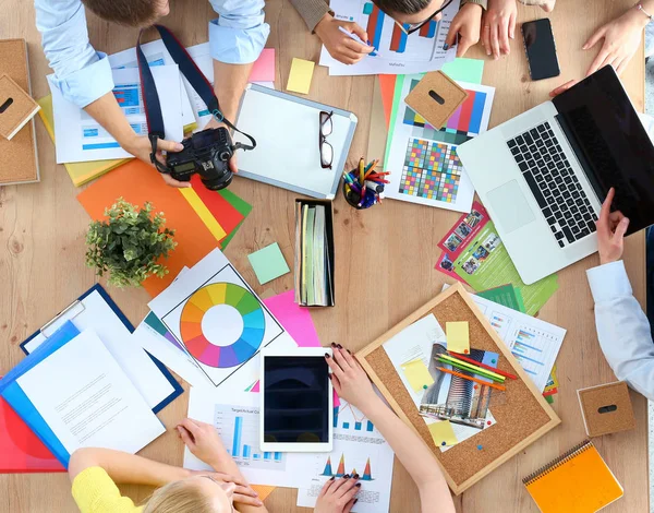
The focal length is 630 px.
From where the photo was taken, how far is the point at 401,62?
157cm

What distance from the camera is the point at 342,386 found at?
1494 mm

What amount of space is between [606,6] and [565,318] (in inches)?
31.0

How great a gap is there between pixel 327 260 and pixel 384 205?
0.64 feet

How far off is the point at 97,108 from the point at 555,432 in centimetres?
136

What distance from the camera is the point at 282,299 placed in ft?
5.04

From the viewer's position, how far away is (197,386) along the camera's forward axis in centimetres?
153

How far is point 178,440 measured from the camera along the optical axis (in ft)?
5.01

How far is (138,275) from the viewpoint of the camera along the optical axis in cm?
144

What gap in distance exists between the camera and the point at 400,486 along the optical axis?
1496 mm

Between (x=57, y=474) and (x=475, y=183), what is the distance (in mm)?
1240

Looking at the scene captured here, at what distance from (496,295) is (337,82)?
0.66 m

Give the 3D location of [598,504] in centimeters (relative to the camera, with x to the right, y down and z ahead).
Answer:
(63, 57, 144)

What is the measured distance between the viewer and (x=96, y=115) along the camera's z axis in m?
1.55

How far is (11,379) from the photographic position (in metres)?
1.51

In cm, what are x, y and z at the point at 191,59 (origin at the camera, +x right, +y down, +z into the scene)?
(-34, -50, 158)

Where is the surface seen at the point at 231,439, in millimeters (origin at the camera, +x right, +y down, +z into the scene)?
(-233, 446, 1530)

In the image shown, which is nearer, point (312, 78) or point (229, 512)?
point (229, 512)

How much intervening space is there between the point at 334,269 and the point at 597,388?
68cm

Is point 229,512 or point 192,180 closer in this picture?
point 229,512
